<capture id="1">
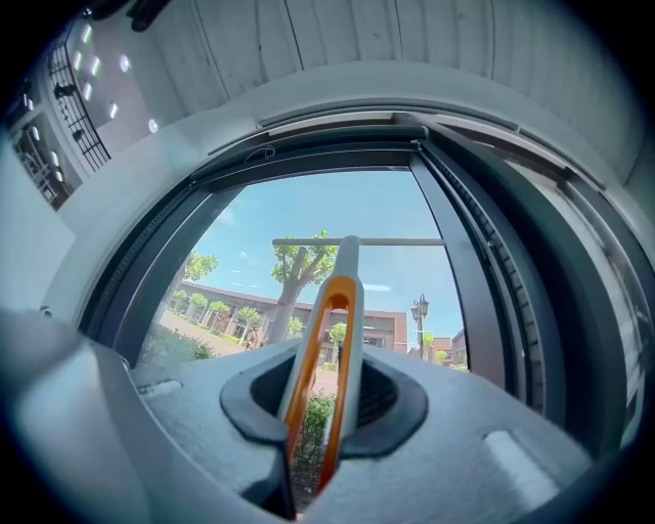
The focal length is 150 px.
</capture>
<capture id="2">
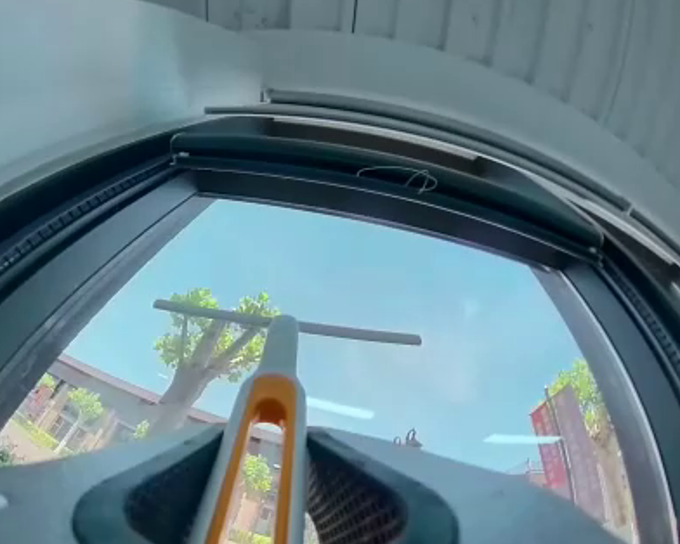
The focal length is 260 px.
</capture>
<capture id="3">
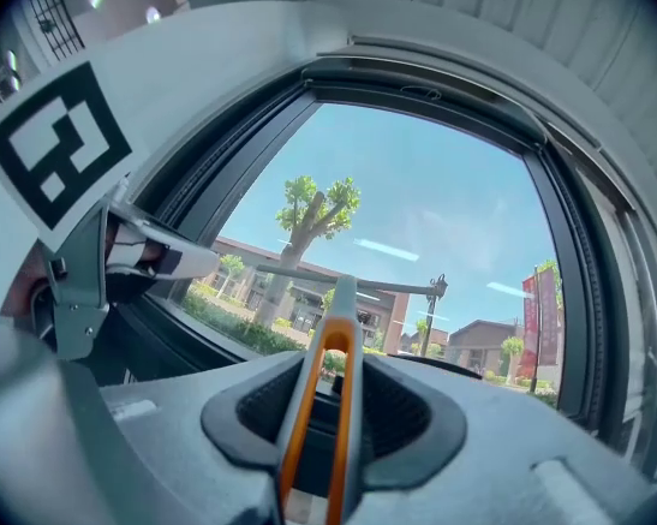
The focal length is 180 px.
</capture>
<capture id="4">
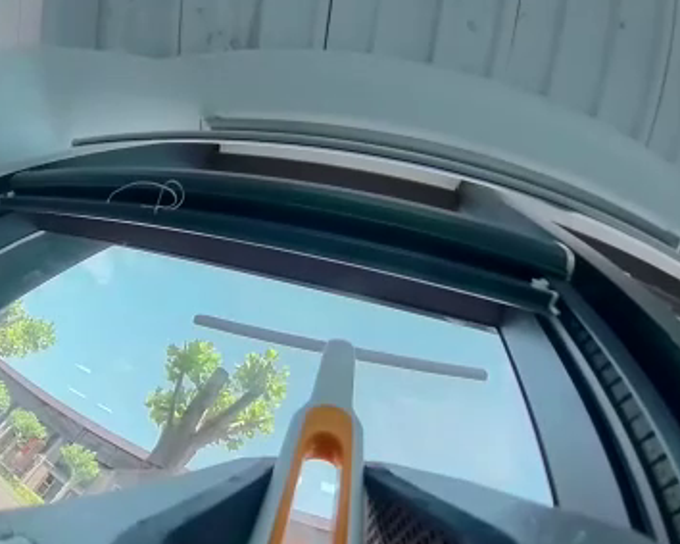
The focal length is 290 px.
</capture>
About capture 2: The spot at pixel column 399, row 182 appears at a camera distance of 0.398 meters.
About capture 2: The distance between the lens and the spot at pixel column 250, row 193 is 0.442 meters.
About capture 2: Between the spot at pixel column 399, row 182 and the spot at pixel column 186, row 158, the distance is 0.340 meters.
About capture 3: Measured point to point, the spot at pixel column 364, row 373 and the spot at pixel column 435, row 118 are 0.691 meters apart.
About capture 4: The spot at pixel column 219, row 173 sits 0.296 meters from the camera.
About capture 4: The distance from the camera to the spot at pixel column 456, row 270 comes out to 0.251 meters.
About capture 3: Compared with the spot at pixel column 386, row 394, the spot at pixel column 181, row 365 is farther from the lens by 0.084 meters.
